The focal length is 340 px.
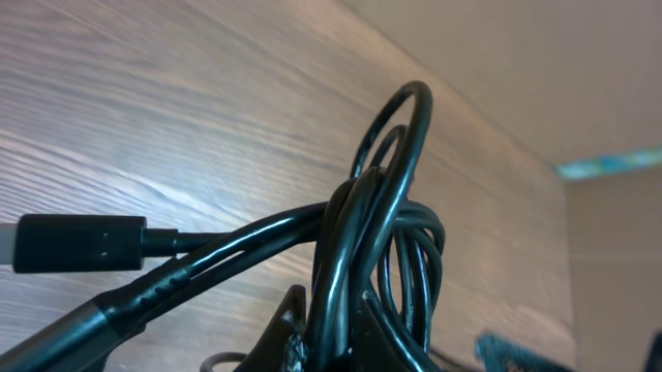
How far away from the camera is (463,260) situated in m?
0.579

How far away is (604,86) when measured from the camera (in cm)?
59.1

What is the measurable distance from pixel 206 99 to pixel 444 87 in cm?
46.1

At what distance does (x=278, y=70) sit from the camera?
0.438 metres

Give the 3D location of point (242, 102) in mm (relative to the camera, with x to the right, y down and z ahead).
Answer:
(-106, -100, 400)

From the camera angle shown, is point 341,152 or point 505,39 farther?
point 505,39

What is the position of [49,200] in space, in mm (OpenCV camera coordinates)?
(-238, 12, 280)

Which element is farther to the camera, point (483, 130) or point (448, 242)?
point (483, 130)

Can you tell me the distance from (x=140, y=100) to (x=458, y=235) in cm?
51.1

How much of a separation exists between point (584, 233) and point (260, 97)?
83.6 cm

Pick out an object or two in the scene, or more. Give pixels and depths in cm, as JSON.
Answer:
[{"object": "flat plug", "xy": [77, 243], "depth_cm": 8.8}]

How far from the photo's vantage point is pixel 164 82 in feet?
1.157

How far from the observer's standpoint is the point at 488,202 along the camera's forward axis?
2.161ft

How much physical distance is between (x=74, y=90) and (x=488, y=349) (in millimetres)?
421

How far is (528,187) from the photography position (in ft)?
2.514

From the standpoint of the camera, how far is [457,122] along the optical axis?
2.136 ft

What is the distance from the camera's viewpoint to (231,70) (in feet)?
1.309

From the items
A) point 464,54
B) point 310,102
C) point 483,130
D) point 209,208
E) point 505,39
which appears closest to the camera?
point 209,208
